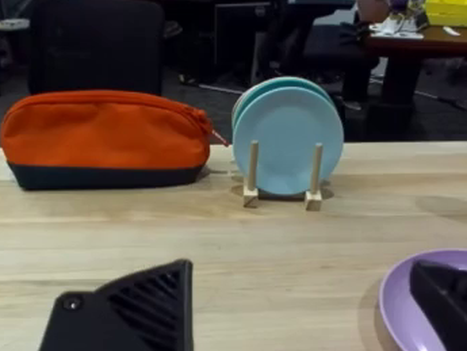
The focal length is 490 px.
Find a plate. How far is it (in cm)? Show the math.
Location: (290, 118)
Opposite edges: (233, 141), (343, 141)
Span in the image = 343 − 233 = 110 px
True span ≈ 11.4 cm
Depth = focal length × true span / span in the image = 490 × 11.4 / 110 = 50.8 cm
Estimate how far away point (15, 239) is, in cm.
49.7
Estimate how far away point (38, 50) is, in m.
1.466
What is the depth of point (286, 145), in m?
0.520
